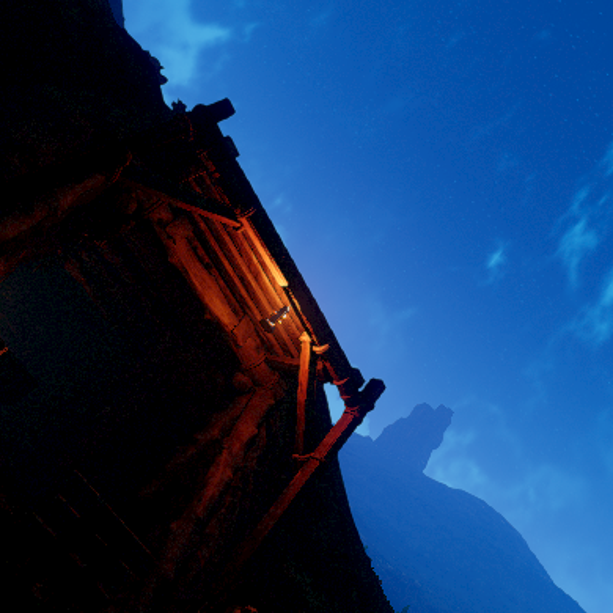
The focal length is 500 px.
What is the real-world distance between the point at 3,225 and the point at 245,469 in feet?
17.0

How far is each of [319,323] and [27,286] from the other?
15.9m

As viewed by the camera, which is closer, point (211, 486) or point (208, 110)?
point (208, 110)

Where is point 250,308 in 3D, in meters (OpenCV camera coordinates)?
(-0.99, 0.04, 8.81)

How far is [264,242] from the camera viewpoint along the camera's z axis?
6.64 m

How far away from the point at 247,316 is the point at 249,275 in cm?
120

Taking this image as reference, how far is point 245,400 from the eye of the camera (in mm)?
9520

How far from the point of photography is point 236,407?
9.39 metres

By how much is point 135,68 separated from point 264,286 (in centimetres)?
543

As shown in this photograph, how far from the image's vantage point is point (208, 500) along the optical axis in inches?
295

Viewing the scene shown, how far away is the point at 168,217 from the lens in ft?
26.7

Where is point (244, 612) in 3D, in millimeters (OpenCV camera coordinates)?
(-727, 3532, 5854)

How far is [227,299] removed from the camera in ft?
30.0

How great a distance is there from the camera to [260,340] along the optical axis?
9.62 metres

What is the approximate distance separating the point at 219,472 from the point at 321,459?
1.75 m

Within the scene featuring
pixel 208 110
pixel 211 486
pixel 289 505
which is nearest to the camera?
pixel 208 110

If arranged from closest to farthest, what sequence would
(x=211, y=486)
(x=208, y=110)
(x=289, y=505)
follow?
(x=208, y=110) → (x=289, y=505) → (x=211, y=486)

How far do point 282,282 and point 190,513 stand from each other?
3.61 metres

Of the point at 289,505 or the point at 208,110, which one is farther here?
the point at 289,505

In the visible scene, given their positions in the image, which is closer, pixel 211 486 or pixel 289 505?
pixel 289 505

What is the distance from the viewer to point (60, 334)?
1982 centimetres

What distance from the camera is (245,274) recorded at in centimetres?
818

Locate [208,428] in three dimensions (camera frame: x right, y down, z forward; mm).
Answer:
(-1792, 2205, 9104)
